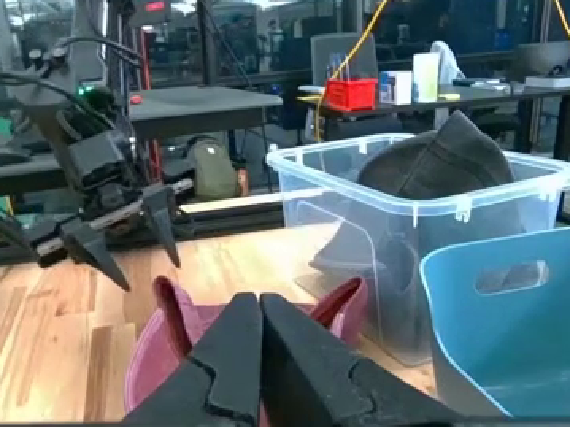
[INFO] pixel x=443, y=54 camera range: 2.5 meters
[INFO] depth of pixel x=362, y=62: 2.6 meters
[INFO] farther of pixel x=345, y=84 and pixel x=211, y=102: pixel x=345, y=84
[INFO] distance from camera to pixel x=43, y=353: 0.5 meters
[INFO] pixel x=261, y=338 vs pixel x=553, y=180 farther: pixel x=553, y=180
